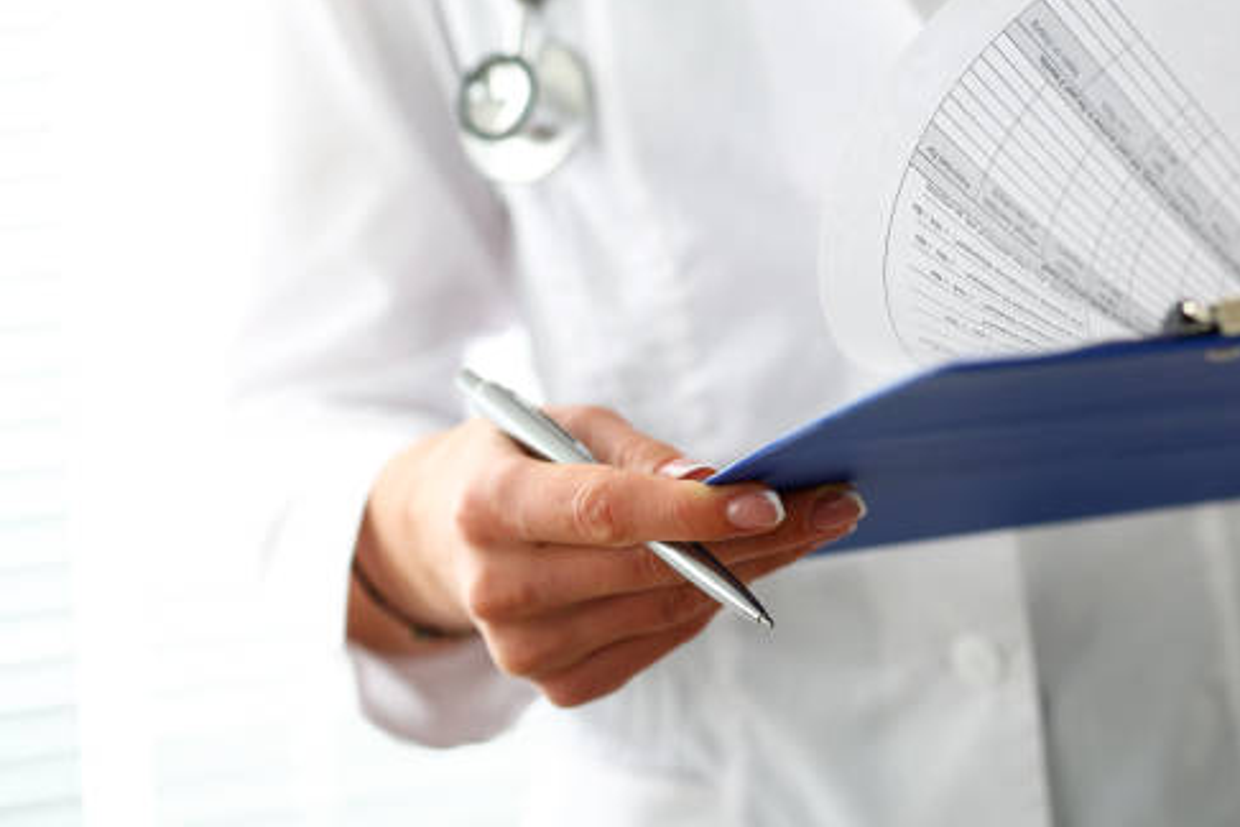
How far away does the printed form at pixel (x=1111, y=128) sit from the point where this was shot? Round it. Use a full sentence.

The camera is separated from the printed form at pixel (x=1111, y=128) by 60cm.

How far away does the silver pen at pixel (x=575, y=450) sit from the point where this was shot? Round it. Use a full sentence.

The camera is separated from the silver pen at pixel (x=575, y=450) by 63cm.

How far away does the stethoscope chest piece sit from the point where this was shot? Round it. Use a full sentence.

The camera is separated from the stethoscope chest piece by 77cm.

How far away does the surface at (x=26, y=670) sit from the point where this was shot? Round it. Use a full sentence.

The camera is separated from the surface at (x=26, y=670) by 98cm.

